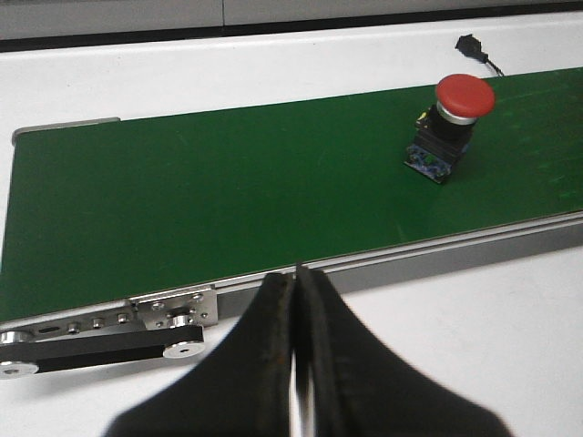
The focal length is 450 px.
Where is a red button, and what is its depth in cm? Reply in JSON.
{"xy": [465, 95], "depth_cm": 28.6}
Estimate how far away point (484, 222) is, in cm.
32.7
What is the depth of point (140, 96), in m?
0.47
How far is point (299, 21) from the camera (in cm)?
54.8
